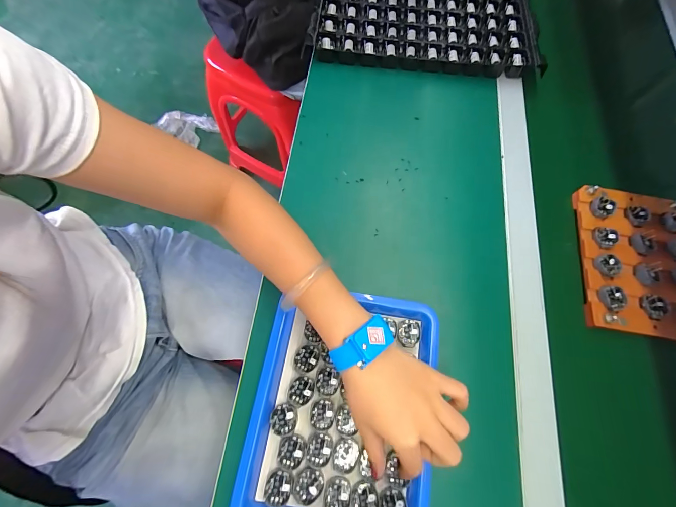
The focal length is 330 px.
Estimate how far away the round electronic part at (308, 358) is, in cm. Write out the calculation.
Edges: (307, 344), (307, 373)
True span ~ 3.1 cm
Span in the image = 373 - 344 = 29 px
Depth = focal length * true span / span in the image = 330 * 3.1 / 29 = 35.3 cm
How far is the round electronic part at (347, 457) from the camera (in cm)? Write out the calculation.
Edges: (346, 436), (346, 474)
True span ~ 3.6 cm
Span in the image = 474 - 436 = 38 px
Depth = focal length * true span / span in the image = 330 * 3.6 / 38 = 31.3 cm
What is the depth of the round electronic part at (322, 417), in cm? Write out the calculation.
Edges: (322, 398), (322, 431)
True span ~ 3.3 cm
Span in the image = 431 - 398 = 33 px
Depth = focal length * true span / span in the image = 330 * 3.3 / 33 = 33.0 cm
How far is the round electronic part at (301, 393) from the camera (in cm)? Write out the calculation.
Edges: (301, 375), (301, 406)
True span ~ 3.2 cm
Span in the image = 406 - 375 = 31 px
Depth = focal length * true span / span in the image = 330 * 3.2 / 31 = 34.1 cm
